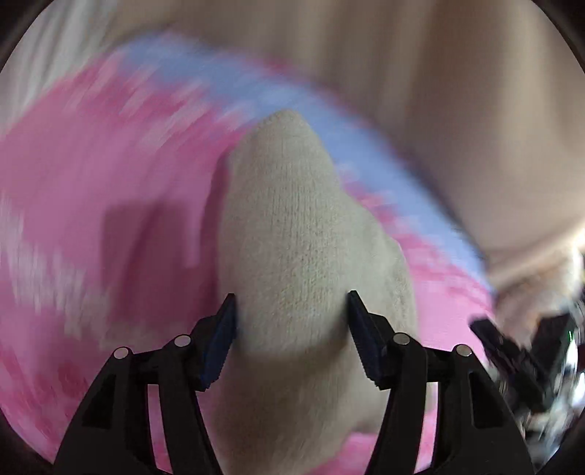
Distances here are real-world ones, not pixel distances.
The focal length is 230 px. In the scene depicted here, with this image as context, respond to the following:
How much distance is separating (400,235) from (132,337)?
43.5 centimetres

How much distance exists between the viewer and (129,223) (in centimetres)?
16.8

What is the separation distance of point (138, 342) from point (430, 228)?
1.938 ft

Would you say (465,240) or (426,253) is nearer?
(426,253)

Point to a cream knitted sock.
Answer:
[292,248]

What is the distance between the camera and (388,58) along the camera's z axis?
0.289 metres

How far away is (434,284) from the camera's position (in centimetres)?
42.0

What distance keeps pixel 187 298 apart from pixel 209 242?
0.189 ft

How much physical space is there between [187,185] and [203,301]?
119mm

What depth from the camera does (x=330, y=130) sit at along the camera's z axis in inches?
15.66

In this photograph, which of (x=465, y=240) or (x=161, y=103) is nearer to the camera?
(x=161, y=103)

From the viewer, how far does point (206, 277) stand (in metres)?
0.190

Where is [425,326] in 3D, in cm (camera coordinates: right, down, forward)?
(25.5, 16.9, 35.2)

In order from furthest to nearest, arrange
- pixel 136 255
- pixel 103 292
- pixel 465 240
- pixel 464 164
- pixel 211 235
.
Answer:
pixel 465 240 → pixel 464 164 → pixel 211 235 → pixel 136 255 → pixel 103 292

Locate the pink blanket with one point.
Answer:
(102,205)

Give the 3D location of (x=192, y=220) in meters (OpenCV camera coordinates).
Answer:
(-0.097, -0.018, 0.202)

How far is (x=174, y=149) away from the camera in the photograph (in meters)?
0.218

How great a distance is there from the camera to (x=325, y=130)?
0.388 meters

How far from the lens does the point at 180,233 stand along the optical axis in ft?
0.627
